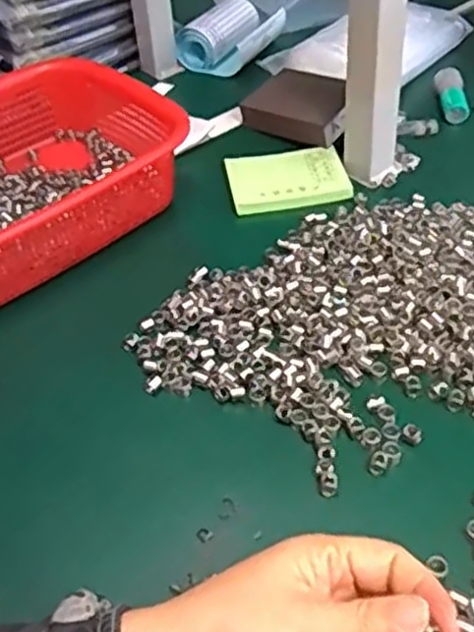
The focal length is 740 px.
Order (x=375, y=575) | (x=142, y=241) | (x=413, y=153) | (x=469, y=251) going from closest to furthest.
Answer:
1. (x=375, y=575)
2. (x=469, y=251)
3. (x=142, y=241)
4. (x=413, y=153)

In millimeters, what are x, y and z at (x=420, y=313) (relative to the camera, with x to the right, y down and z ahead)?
(117, -3, 484)

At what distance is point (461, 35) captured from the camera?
2.558ft

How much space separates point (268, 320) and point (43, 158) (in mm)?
309

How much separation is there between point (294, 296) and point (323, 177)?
0.155 metres

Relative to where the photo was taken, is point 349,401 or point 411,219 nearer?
point 349,401

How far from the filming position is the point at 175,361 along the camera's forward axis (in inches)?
18.93

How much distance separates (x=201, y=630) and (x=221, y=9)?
0.719 meters

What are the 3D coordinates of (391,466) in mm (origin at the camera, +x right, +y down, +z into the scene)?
(85, 82, 422)

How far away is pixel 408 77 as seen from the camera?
72.2 cm

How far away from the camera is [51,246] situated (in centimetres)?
53.2

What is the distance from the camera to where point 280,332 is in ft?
1.616

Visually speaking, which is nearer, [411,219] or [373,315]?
[373,315]

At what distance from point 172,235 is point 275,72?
0.246 meters

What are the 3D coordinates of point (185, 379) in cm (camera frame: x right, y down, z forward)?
(-3.3, 3.9, 47.1)

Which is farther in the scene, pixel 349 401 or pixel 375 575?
pixel 349 401

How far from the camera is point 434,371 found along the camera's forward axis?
1.524 ft

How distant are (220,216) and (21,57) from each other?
0.975ft

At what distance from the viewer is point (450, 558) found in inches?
15.00

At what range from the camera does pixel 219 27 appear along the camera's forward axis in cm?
80.7

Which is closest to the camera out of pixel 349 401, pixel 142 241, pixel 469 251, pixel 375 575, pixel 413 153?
pixel 375 575

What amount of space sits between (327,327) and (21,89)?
367mm

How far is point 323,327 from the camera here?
49.1 centimetres
